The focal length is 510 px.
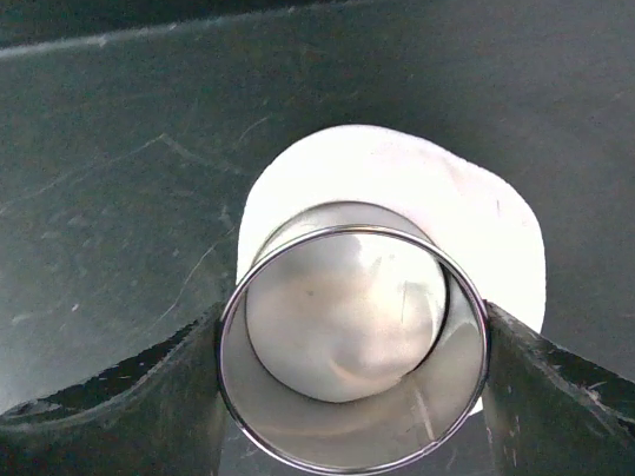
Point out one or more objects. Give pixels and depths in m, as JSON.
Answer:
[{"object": "dough", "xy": [496, 223], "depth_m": 0.145}, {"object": "round steel cup", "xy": [354, 436], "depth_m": 0.134}, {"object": "black tray", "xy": [67, 183], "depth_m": 0.143}]

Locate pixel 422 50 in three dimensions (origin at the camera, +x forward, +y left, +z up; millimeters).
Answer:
(147, -31, 55)

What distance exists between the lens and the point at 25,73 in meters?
0.135

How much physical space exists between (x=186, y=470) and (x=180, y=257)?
64mm

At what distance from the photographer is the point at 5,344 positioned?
152mm

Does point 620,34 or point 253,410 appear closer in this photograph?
point 253,410

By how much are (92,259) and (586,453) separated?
132mm

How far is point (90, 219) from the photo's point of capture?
14.6 cm

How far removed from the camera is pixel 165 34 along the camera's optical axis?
0.449 feet

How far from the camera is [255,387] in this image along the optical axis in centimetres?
13.6

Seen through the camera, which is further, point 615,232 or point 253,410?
point 615,232

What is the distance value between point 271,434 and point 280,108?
8.8 centimetres

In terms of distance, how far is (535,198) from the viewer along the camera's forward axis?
0.538 feet

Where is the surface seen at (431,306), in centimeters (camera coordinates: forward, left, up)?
(14.1, -3.2, -2.0)

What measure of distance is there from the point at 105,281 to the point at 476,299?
0.105 metres

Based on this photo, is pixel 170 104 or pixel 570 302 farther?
pixel 570 302

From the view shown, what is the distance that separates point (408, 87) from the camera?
0.489 ft

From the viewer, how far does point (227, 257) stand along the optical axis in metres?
0.155
